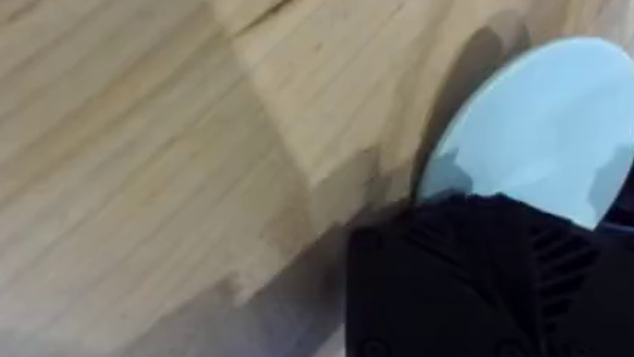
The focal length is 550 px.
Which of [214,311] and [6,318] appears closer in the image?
[6,318]

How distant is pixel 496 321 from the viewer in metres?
0.135

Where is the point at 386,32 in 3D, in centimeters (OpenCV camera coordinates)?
(1.8, -3.8, 14.5)

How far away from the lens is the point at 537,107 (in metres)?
0.189

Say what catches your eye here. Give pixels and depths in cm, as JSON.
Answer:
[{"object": "plate", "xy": [543, 127], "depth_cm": 19.4}]

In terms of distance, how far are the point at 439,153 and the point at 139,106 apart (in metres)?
0.115

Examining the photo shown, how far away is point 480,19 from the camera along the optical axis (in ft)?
0.622

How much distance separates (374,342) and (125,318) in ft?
0.188

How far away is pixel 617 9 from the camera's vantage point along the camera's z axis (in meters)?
0.358

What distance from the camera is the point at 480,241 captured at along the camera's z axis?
6.49 inches

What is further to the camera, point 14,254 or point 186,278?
point 186,278

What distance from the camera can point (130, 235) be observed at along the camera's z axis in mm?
100

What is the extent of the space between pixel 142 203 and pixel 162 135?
13 millimetres

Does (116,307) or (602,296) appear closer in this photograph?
(116,307)

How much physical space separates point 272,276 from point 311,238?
0.016 metres

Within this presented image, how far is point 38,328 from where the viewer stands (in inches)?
3.59

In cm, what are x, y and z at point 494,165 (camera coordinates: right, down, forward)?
(6.3, -0.5, 19.4)

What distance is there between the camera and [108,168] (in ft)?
0.302
